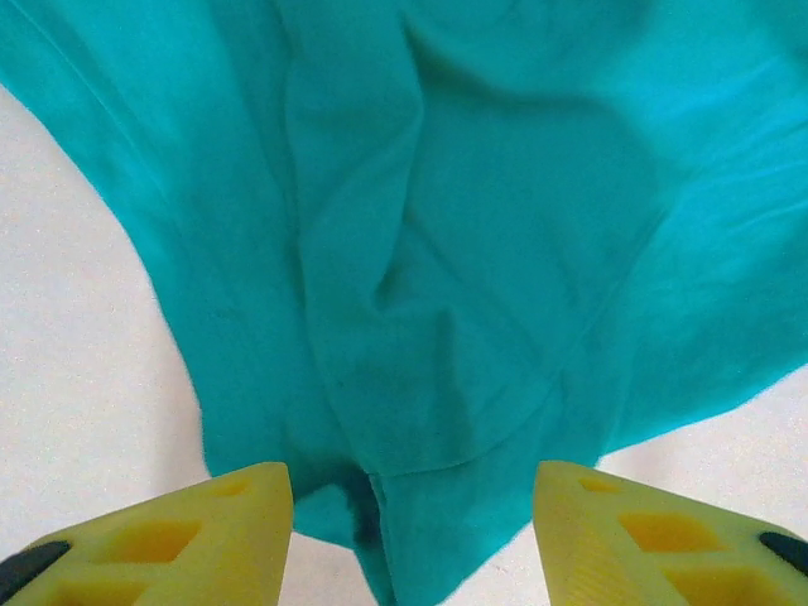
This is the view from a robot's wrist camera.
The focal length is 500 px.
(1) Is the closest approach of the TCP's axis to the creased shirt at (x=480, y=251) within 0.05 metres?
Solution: Yes
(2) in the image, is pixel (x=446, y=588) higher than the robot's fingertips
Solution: No
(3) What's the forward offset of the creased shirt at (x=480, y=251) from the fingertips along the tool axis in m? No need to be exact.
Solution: 0.08 metres
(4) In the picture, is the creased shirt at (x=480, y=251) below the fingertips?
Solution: No
